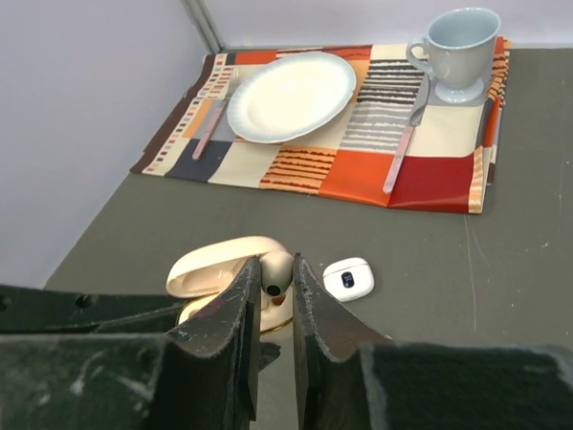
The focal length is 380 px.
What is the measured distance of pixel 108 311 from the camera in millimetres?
170

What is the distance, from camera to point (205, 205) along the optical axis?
562mm

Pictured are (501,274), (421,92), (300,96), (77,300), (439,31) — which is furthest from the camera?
(300,96)

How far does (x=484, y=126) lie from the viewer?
46.7cm

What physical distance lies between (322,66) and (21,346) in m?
0.64

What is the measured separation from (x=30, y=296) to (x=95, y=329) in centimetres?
3.1

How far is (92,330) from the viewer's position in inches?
6.53

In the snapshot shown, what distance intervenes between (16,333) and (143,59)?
66.1 centimetres

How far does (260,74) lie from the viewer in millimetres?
644

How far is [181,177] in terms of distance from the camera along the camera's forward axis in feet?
2.01

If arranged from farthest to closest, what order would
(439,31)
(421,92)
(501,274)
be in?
(421,92) → (439,31) → (501,274)

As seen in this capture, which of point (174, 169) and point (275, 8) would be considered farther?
point (275, 8)

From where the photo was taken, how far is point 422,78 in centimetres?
56.9

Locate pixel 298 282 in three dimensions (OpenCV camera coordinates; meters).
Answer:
(0.004, 0.021, 0.115)

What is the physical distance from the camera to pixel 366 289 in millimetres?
398

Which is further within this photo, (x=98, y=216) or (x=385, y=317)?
(x=98, y=216)

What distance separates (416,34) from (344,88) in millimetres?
194

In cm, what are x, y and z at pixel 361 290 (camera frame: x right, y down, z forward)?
(7.9, 8.1, 39.7)

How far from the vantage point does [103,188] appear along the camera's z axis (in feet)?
2.19

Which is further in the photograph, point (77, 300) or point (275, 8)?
point (275, 8)

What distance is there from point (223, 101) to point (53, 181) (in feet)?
1.03

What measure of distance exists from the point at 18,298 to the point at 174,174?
47.7 cm

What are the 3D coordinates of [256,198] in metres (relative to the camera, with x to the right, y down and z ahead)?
(-0.042, -0.024, 0.539)
